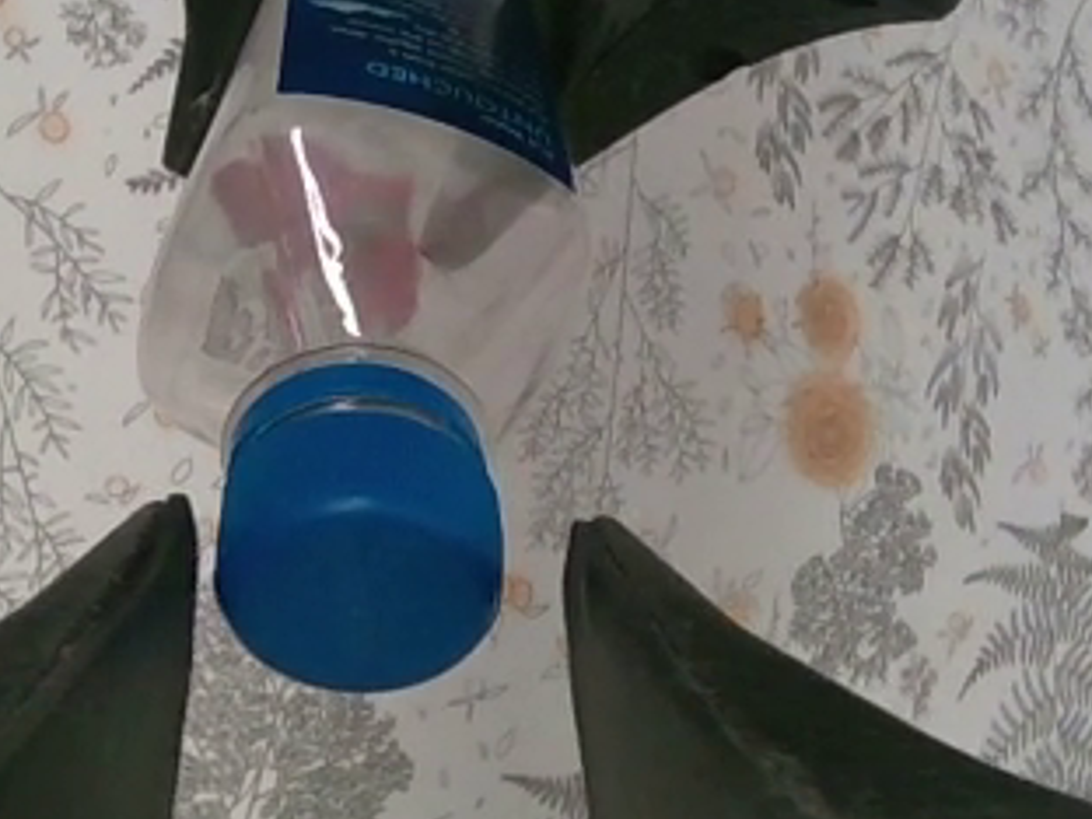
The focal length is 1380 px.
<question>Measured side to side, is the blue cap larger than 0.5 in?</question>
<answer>yes</answer>
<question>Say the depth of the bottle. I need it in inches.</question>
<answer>~6.4 in</answer>
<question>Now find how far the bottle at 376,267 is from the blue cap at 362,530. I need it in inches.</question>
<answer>~1.5 in</answer>
